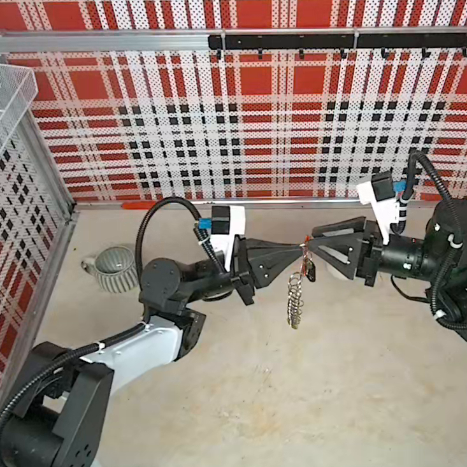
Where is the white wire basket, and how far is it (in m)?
(5, 92), 0.912 m
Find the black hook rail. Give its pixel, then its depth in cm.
(301, 44), 91.0 cm
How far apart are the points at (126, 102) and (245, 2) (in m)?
0.36
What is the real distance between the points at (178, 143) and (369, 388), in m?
0.72
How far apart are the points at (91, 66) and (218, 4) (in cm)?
30.9
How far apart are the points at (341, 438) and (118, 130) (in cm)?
84.3
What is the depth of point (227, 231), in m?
0.63
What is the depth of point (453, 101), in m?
1.07
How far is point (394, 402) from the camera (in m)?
0.90
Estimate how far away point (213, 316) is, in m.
1.02
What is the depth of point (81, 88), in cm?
103.1
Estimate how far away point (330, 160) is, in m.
1.21
